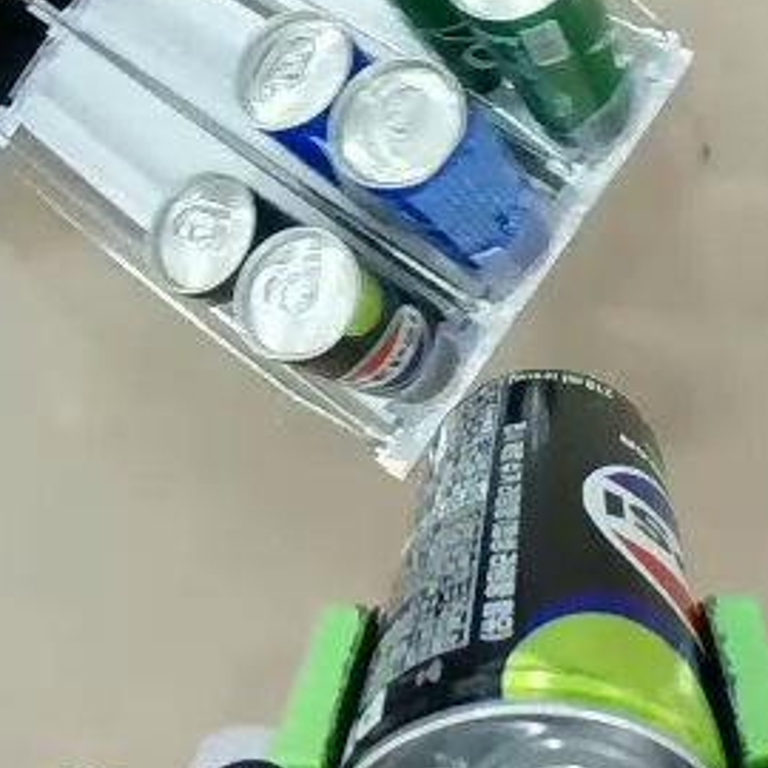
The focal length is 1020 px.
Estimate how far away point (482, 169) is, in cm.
38.3
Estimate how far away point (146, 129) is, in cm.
56.2
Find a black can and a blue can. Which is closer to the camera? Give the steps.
Black can: at (533, 738), depth ≈ 10.4 cm
Blue can: at (413, 146), depth ≈ 36.0 cm
Depths: 10.4 < 36.0
Answer: black can
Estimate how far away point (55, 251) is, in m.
0.570
